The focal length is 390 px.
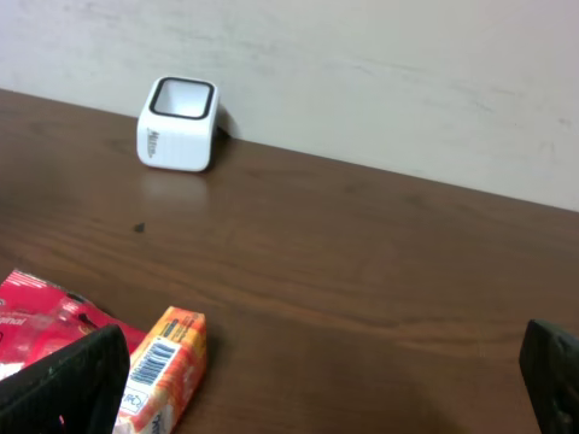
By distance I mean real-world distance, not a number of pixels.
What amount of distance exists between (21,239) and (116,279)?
0.103 metres

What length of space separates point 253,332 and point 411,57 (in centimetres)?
40.2

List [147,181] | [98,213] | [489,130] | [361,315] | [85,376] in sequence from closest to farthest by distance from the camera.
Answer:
[85,376] < [361,315] < [98,213] < [147,181] < [489,130]

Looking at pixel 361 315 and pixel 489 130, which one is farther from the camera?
pixel 489 130

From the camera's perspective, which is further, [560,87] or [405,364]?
[560,87]

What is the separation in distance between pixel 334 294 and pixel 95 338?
0.280 m

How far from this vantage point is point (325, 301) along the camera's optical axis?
34.1cm

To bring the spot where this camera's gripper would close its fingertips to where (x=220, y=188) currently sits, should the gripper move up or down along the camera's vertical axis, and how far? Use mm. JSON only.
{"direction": "up", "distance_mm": 69}

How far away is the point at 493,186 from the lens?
561 millimetres

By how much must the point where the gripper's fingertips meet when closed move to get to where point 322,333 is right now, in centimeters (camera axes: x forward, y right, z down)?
(21.6, 2.0, 5.8)

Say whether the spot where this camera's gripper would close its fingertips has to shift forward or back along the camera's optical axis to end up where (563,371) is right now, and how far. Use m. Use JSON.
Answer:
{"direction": "back", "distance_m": 0.018}

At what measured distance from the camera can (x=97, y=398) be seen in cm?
8.6

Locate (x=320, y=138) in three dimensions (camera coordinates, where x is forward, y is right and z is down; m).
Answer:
(0.582, 0.047, -0.118)

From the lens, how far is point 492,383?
0.286 m

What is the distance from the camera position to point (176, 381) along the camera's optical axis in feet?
0.711

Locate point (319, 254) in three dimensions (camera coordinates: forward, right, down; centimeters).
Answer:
(39.5, 3.1, 3.8)

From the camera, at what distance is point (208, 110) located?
1.628ft

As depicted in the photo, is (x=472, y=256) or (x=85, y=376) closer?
(x=85, y=376)

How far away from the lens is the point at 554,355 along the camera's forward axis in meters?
0.080

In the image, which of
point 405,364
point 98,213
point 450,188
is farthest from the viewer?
point 450,188

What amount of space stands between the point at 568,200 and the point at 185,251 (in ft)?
1.779

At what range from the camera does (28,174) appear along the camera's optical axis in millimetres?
456

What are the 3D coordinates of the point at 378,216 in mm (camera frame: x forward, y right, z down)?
(473, 109, -1)

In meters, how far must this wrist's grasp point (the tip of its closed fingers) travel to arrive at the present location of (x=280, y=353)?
0.207

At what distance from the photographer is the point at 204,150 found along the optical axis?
0.483 metres

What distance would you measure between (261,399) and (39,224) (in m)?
0.275

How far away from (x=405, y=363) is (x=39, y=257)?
0.316m
